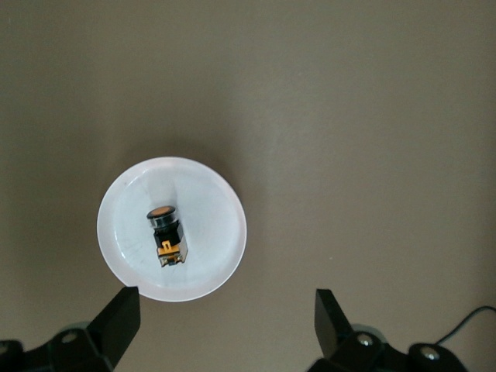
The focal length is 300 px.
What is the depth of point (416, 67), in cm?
36.8
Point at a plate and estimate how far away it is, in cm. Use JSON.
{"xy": [209, 207], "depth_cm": 38.1}
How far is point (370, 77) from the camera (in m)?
0.369
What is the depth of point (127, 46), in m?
0.357
